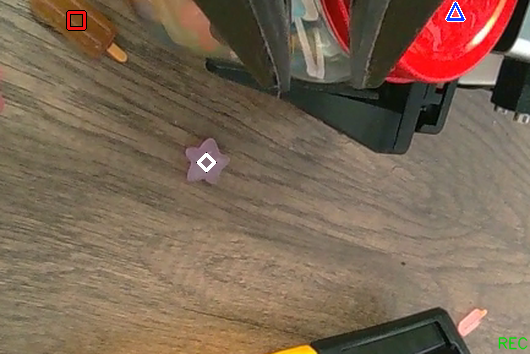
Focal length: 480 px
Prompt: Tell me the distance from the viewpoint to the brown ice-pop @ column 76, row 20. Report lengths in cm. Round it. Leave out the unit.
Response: 17

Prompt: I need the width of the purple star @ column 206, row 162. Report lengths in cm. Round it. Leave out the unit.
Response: 2

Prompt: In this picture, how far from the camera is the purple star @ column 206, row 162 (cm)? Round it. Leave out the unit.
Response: 22

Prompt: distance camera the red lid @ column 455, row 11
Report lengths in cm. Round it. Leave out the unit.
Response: 11

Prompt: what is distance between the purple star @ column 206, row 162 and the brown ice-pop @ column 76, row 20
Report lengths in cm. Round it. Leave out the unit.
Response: 8

